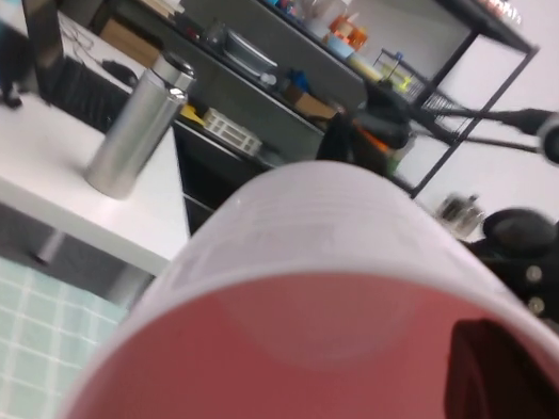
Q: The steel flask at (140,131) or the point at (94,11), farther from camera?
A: Farther: the point at (94,11)
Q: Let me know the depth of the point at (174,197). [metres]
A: The camera is 1.236 metres from the point at (174,197).
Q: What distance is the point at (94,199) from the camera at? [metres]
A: Around 1.003 metres.
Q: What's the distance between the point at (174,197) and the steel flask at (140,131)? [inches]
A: Just about 10.2 inches.
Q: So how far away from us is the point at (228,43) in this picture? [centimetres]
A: 259.0 centimetres or so.
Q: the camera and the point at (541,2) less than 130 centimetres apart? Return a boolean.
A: False
